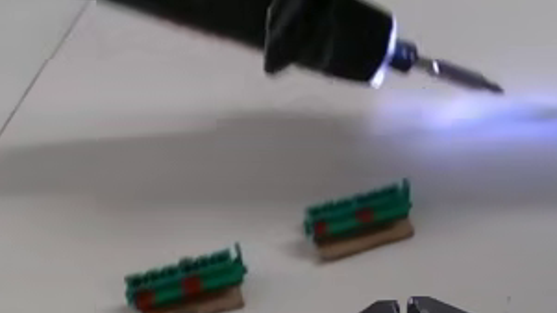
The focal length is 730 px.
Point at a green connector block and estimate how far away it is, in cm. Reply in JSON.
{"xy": [352, 215], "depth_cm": 31.7}
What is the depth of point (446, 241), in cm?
32.5
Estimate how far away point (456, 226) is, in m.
0.331
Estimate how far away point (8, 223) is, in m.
0.352
